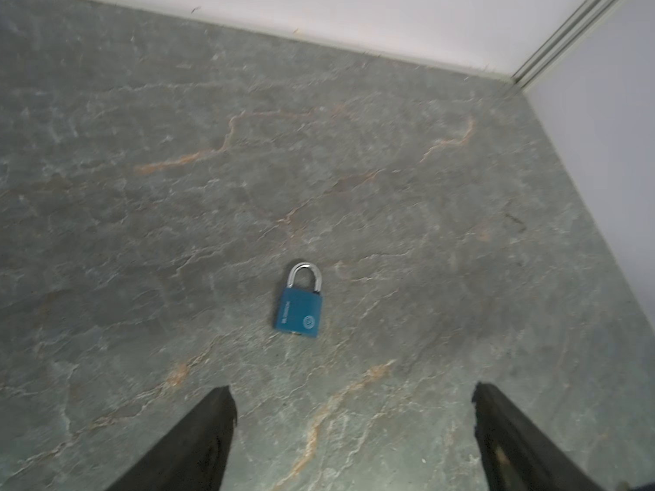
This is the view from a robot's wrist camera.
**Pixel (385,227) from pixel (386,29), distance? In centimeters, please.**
32.6 centimeters

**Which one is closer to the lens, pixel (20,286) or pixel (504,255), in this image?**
pixel (20,286)

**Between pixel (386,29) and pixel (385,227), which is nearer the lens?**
pixel (385,227)

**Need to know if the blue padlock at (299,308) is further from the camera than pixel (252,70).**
no

